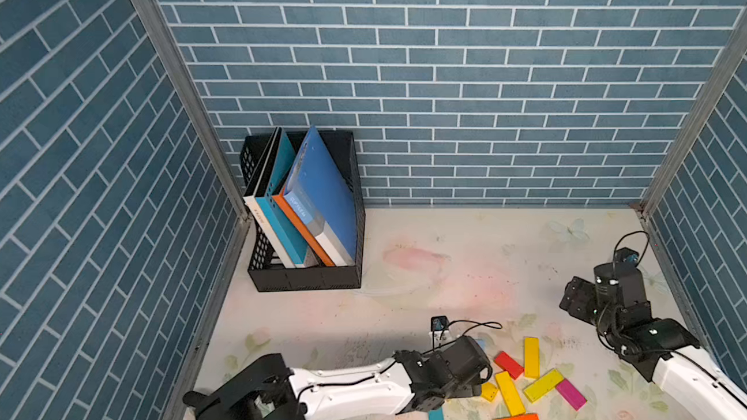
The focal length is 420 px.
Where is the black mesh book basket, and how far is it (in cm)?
(270, 270), 110.4 cm
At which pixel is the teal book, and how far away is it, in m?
(284, 231), 0.893 m
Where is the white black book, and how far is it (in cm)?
(277, 247), 93.3 cm
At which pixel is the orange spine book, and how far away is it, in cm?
(312, 244), 94.4 cm
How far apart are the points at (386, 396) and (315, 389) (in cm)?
10.8
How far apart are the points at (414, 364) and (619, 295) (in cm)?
31.6
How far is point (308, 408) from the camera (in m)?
0.460
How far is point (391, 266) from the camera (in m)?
1.107
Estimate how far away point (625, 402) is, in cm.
89.6
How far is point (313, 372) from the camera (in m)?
0.504
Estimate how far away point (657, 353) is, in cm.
55.1
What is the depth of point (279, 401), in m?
0.483
